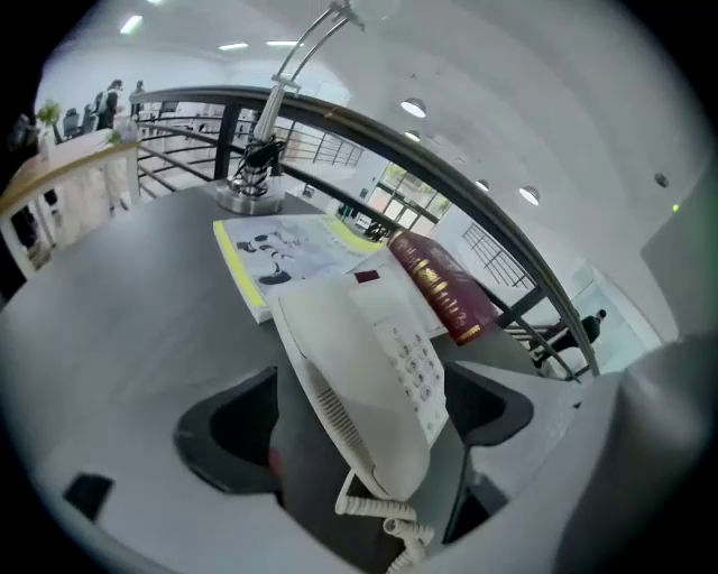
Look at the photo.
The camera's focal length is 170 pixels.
Operator: 10 cm: is the spot at (x=311, y=264) farther than that from the camera? Write 1 for yes and 0 for no.
Robot: 1
Operator: the depth at the spot at (x=507, y=266)?
Robot: About 406 cm.
Operator: What's the difference between how far the spot at (x=449, y=196) is and how far the spot at (x=307, y=241) is from the camera?
Robot: Around 15 cm deeper.
Operator: In this picture, how far from the camera is the spot at (x=396, y=210)?
Robot: 696 cm from the camera.
Operator: How far back from the lens is the spot at (x=272, y=349)?
Robot: Somewhere near 14 cm.
Operator: Report the depth value at the spot at (x=355, y=260).
Robot: Around 29 cm.
Operator: I'd like to know the distance between the spot at (x=396, y=210) and the spot at (x=272, y=349).
Robot: 777 cm or so.
Operator: Tell me the distance between the spot at (x=355, y=260) and the spot at (x=307, y=241).
Robot: Roughly 8 cm.
